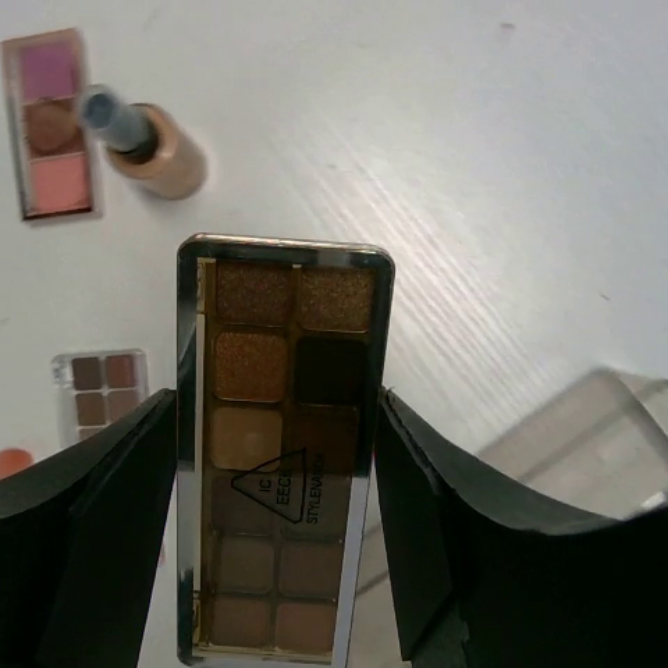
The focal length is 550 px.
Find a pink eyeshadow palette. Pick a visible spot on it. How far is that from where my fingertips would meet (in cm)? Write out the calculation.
Where the fingertips would meet: at (277, 403), depth ≈ 14.9 cm
Pink eyeshadow palette: at (45, 75), depth ≈ 30.8 cm
Forward = object depth - fingertip depth = 30.8 - 14.9 = 15.9 cm
Right of the fingertips ≈ -14.0 cm
Down from the fingertips ≈ -16.9 cm
Distance = sqrt(forward^2 + right^2 + down^2) = sqrt(15.9^2 + (-14.0)^2 + (-16.9)^2) = 27.1 cm
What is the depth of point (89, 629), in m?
0.083
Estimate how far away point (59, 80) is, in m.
0.306
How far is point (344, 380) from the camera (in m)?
0.138
